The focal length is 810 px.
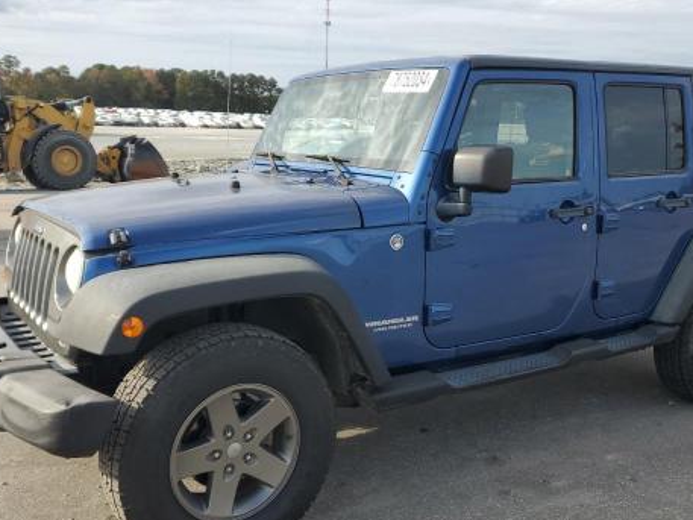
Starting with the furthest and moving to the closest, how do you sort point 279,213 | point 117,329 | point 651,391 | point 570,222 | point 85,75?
point 85,75, point 651,391, point 570,222, point 279,213, point 117,329

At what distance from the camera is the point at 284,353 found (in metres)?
3.00

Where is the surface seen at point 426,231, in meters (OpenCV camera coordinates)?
(0.35, -0.12, 3.51)

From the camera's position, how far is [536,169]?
3.93m

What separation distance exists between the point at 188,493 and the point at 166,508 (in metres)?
0.15

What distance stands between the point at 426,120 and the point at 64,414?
1.97 meters

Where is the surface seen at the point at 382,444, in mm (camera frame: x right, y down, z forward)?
(190, 965, 4165)

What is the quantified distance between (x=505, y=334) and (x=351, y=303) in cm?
106

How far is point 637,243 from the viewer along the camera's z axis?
4.34 metres

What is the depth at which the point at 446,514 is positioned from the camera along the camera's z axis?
11.1ft

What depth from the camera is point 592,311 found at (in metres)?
4.25

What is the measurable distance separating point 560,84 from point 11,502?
3.22 m

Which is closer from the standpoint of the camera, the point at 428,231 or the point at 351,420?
the point at 428,231

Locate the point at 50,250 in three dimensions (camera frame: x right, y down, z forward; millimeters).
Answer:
(-1208, -36, 3326)

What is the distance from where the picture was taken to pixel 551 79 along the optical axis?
399 cm

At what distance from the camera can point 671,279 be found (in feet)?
14.9

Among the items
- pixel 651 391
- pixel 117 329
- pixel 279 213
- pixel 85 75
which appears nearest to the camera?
pixel 117 329

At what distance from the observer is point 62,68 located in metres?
76.8

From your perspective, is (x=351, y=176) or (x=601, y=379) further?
(x=601, y=379)

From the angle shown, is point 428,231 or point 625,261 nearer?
point 428,231

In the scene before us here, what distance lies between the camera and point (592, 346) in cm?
415

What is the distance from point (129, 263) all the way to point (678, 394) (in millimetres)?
3434

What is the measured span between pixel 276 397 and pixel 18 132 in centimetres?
1620
